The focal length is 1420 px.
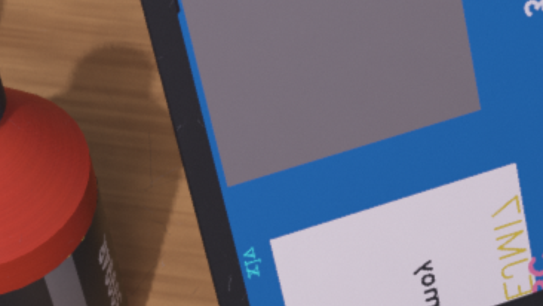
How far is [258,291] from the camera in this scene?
0.463 m

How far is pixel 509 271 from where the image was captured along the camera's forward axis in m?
0.484

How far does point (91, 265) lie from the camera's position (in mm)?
444

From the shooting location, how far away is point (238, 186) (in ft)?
1.472

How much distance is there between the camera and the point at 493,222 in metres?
0.476

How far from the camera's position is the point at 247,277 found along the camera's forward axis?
1.510 ft
